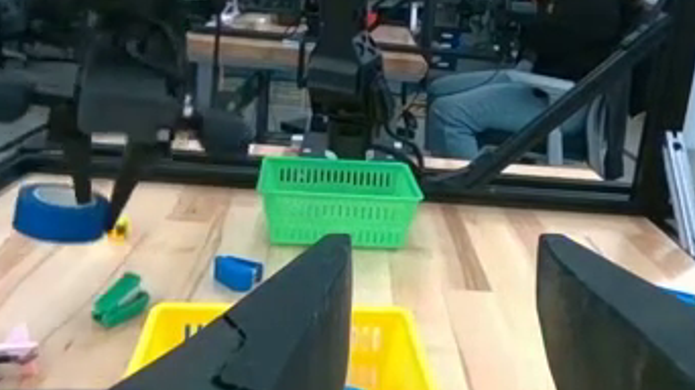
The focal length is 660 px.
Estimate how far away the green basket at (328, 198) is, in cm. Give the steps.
Actual size ≈ 14.2 cm
Opposite edges: (262, 200), (416, 205)
Apparent size = √((416 − 262)² + (205 − 200)²) = 154 px
Distance = focal length × actual size ÷ apparent size = 660 × 14.2 ÷ 154 = 60.9 cm
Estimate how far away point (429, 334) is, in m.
0.495
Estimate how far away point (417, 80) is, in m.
1.991
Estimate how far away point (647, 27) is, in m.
0.744
